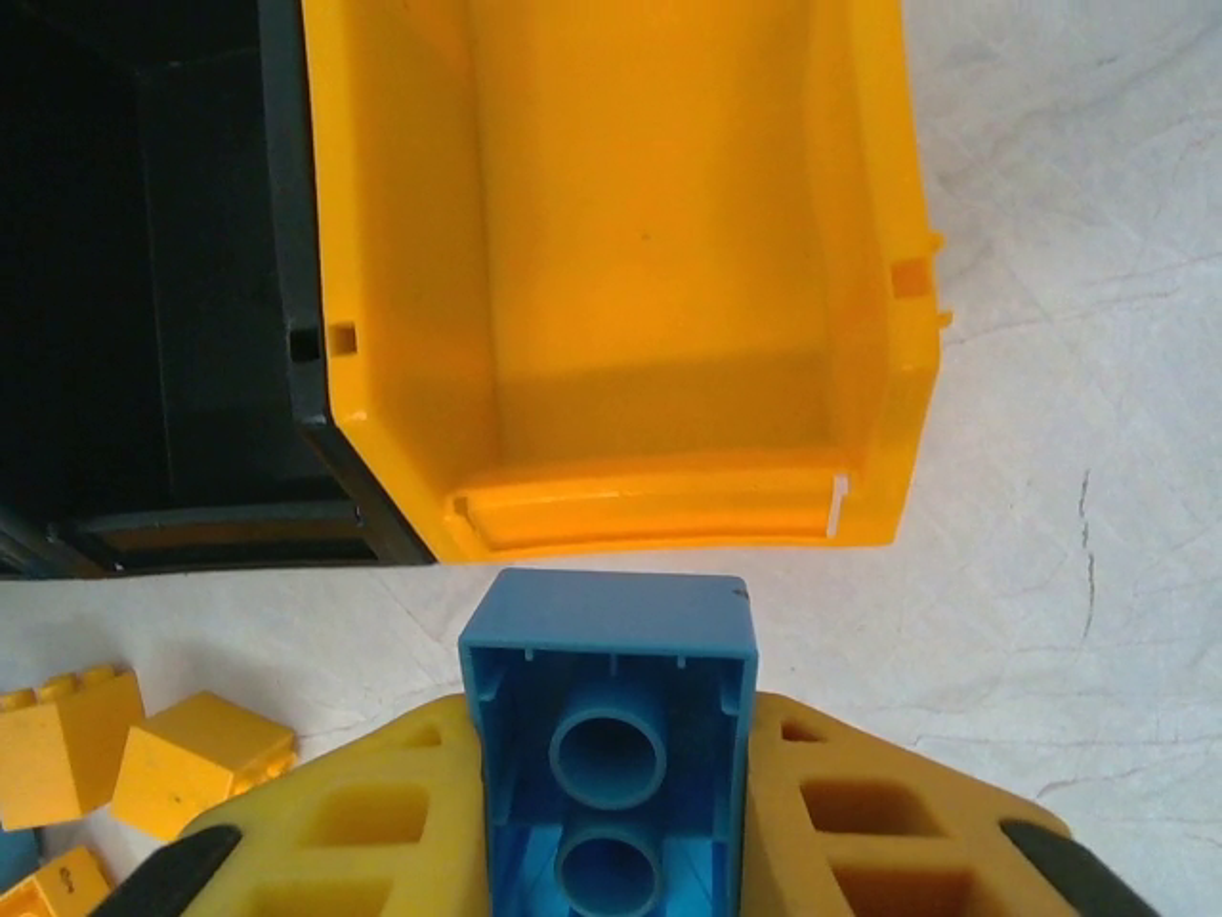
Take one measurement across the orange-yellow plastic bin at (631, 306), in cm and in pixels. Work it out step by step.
True size: about 12.1 cm
Edges: (322, 283), (931, 258)
Apparent size = sqrt((931 - 322)^2 + (283 - 258)^2) = 610 px
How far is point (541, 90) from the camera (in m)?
0.225
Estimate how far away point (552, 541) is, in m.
0.196
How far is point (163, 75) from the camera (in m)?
0.251
